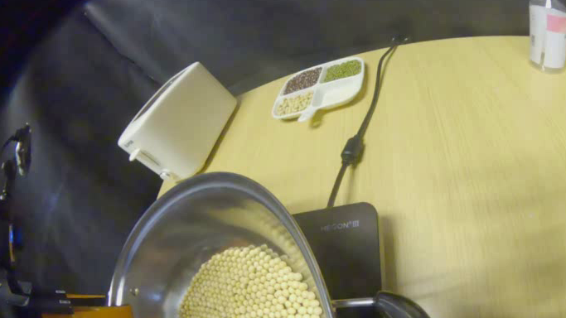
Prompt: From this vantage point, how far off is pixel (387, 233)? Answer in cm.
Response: 22.1 cm

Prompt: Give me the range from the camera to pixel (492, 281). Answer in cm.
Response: 13.6 cm

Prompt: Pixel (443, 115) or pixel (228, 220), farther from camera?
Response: Pixel (443, 115)

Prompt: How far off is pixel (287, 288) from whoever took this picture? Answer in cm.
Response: 17.6 cm

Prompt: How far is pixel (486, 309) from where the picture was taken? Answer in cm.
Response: 12.4 cm

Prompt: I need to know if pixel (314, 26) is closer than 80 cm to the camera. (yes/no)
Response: Yes

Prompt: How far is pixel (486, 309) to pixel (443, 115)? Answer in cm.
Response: 25.6 cm

